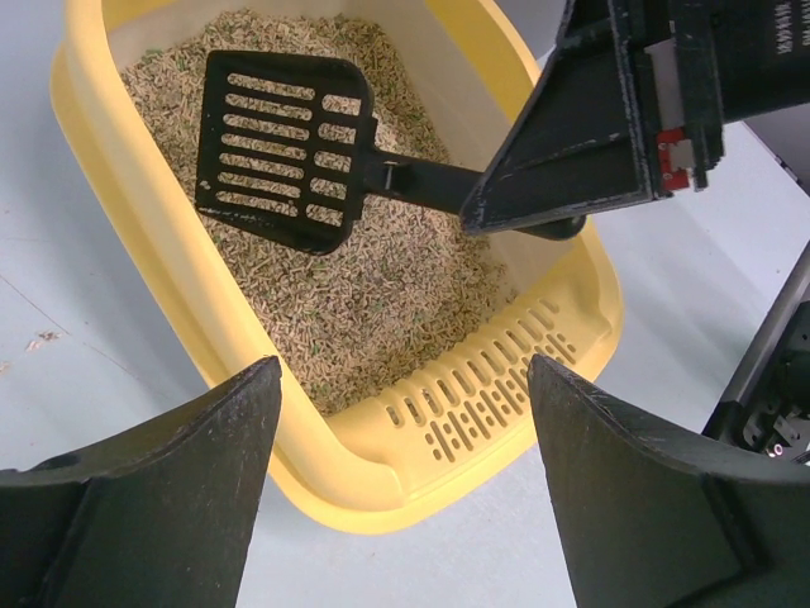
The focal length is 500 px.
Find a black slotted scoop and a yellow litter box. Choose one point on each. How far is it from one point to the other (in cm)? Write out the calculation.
Black slotted scoop: at (291, 164), depth ≈ 27.1 cm
Yellow litter box: at (370, 469), depth ≈ 25.8 cm
Difference across the image ≈ 16.9 cm
Depth difference = 27.1 - 25.8 = 1.3 cm
Distance = √(difference across the image² + depth difference²) = √(16.9² + 1.3²) = 16.9 cm
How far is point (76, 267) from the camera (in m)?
0.325
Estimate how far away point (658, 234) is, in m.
0.500
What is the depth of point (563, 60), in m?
0.181
